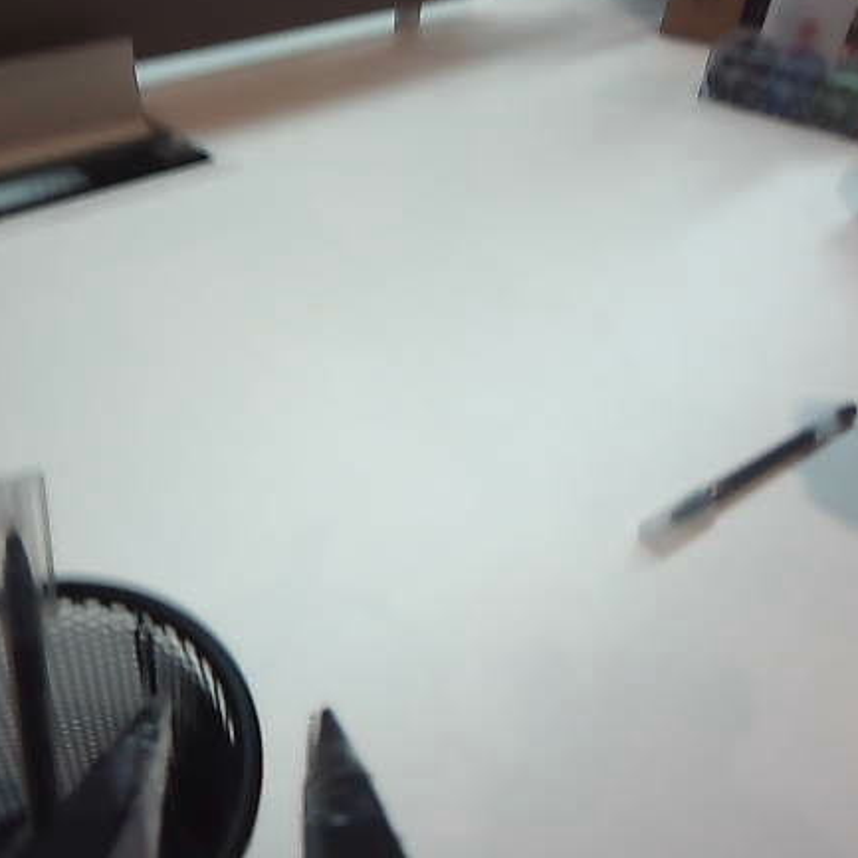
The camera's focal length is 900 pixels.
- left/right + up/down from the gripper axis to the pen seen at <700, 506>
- right by 15.9 centimeters / down by 14.1 centimeters
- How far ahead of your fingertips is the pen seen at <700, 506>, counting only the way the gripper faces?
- 23.3 centimeters
